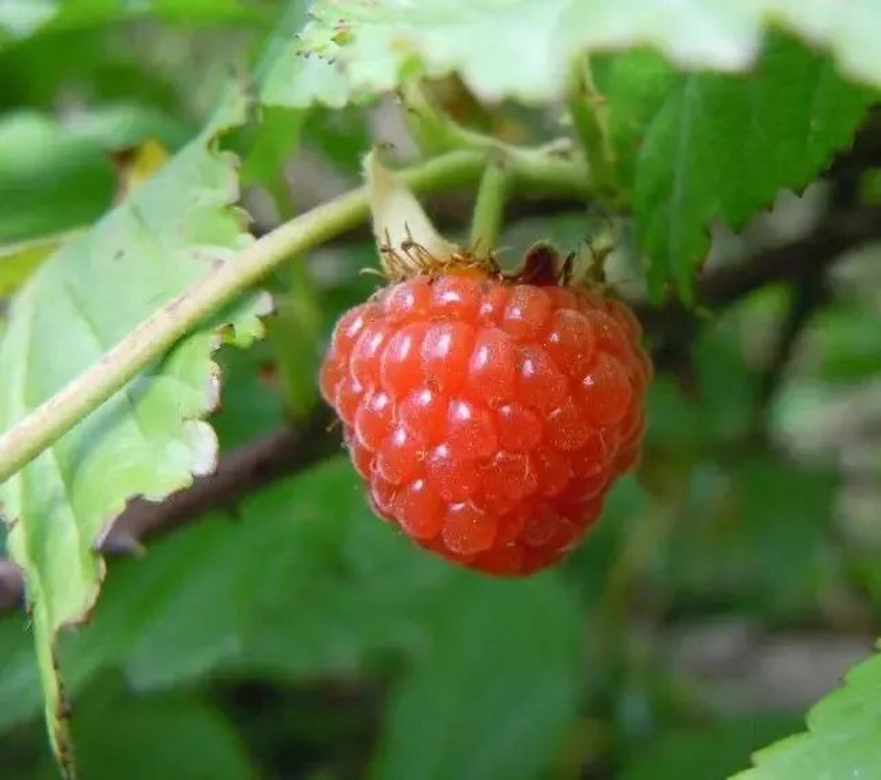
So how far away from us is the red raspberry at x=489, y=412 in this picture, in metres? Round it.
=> About 0.10 metres
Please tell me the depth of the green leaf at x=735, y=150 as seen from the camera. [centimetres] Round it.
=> About 11 centimetres
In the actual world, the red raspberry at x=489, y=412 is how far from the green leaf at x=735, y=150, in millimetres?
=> About 23 millimetres
